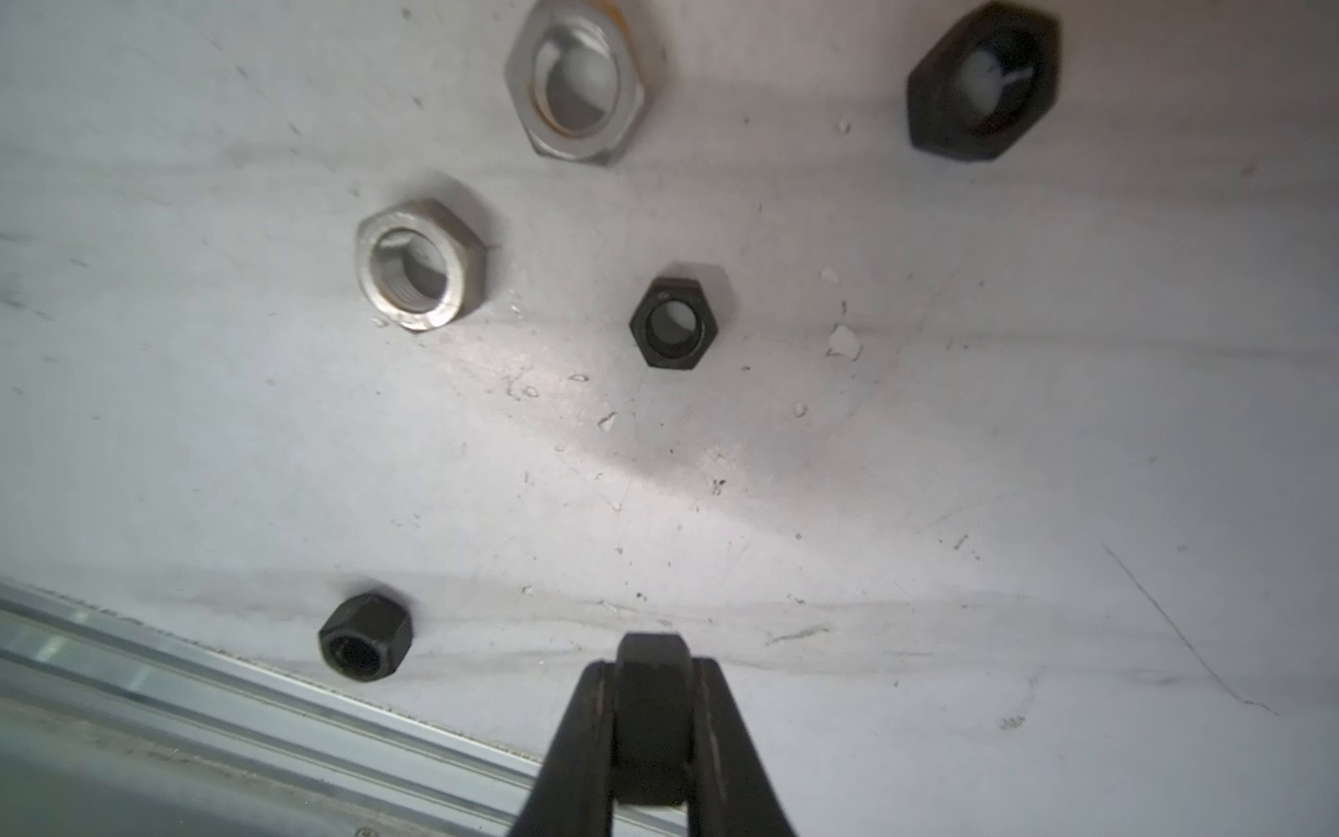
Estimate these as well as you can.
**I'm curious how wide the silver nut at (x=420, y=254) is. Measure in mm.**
About 26 millimeters across.

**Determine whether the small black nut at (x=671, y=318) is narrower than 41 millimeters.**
yep

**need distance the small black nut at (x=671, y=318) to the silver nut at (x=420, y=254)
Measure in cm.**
5.8 centimeters or so.

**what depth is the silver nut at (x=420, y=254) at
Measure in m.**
Close to 0.104 meters.

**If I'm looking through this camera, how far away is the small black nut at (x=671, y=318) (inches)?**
The depth is 4.4 inches.

